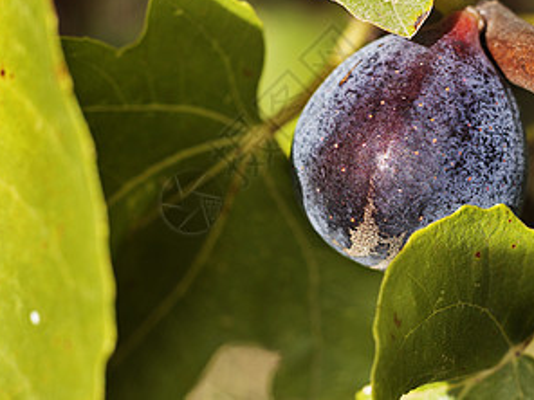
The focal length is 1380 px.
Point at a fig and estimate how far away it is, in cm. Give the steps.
Pixel: (406, 141)
Edges: (311, 222), (495, 67)
Span in pixels = √((495 - 311)² + (222 - 67)²) = 241 px
True span ≈ 4.4 cm
Depth = focal length · true span / span in pixels = 1380 · 4.4 / 241 = 25.2 cm
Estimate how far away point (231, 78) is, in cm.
30.5
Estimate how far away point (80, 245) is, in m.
0.19
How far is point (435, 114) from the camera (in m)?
0.25
